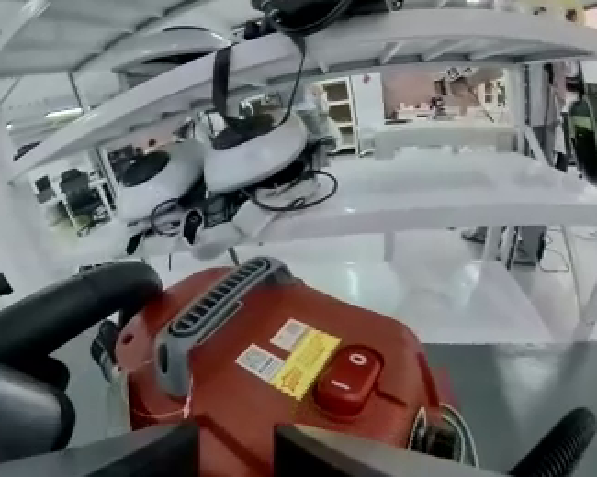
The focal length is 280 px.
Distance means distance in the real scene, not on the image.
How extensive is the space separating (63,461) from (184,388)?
0.114m

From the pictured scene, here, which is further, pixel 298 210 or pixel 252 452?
pixel 298 210

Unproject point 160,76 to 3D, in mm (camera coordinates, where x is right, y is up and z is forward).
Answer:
(-286, 377, 542)

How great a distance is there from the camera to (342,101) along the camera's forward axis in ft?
15.888

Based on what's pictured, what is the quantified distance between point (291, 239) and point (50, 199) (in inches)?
201.65

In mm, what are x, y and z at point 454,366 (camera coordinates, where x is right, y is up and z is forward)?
(397, -294, 617)

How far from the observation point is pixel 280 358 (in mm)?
183

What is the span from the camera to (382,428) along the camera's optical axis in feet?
0.450

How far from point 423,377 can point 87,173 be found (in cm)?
532.9

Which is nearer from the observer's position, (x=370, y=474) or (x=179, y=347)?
(x=370, y=474)

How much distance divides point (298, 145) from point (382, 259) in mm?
789

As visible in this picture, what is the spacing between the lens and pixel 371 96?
4617 millimetres

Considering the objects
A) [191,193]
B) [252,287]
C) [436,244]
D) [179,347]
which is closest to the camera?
[179,347]

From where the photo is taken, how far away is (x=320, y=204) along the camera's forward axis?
69.9cm

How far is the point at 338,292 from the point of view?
1.113 meters

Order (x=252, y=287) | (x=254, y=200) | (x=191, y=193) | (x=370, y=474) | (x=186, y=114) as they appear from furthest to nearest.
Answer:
(x=186, y=114) → (x=191, y=193) → (x=254, y=200) → (x=252, y=287) → (x=370, y=474)

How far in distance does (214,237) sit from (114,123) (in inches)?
17.53

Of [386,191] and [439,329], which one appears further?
[439,329]

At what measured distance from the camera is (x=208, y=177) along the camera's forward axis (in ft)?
2.326

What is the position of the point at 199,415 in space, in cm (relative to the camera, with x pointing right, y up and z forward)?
(-5.8, -10.9, 14.1)

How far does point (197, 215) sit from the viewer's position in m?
0.746

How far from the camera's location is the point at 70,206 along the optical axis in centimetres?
373.3

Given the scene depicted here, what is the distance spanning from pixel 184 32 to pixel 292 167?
0.586 m
